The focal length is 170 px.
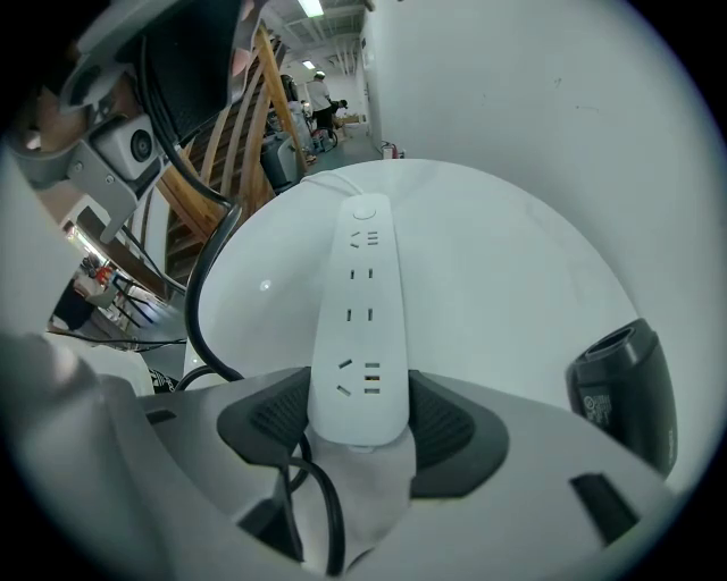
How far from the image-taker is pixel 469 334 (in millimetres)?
118

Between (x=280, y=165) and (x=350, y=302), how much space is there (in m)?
2.18

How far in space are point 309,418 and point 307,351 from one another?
0.160 ft

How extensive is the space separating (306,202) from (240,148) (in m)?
1.80

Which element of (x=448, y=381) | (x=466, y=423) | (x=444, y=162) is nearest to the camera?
(x=466, y=423)

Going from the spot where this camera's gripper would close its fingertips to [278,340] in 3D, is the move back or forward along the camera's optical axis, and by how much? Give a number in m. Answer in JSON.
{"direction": "forward", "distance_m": 0.025}

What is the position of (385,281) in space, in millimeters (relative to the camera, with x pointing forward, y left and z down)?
(115, -15, -5)

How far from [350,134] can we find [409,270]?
4696 mm

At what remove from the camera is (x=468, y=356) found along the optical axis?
110 millimetres

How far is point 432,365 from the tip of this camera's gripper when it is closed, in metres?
0.06

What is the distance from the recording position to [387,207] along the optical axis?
133mm

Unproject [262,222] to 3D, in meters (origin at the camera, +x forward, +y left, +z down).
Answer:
(0.226, 0.151, -0.100)

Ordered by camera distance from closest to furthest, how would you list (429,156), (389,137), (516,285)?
(516,285), (429,156), (389,137)

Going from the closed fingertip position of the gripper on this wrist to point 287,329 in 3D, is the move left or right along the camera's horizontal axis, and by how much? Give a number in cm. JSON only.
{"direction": "left", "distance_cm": 5.7}

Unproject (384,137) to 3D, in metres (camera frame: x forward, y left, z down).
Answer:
(1.615, -0.242, -1.778)

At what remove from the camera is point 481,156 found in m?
0.38

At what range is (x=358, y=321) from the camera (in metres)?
0.11

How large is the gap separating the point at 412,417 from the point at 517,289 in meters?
0.14

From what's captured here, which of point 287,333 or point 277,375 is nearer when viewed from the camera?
point 277,375

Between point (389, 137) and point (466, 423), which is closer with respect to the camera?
point (466, 423)

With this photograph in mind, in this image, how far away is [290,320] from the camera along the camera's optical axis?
0.14 m

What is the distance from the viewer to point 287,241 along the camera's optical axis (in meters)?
0.19

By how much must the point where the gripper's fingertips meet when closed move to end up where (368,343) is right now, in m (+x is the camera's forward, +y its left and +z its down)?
(-0.005, -0.010, -0.020)

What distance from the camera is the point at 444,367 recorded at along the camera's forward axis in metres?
0.11

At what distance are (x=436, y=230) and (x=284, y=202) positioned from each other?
0.23 metres

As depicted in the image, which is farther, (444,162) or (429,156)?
(429,156)

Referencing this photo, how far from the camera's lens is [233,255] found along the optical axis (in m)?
0.20
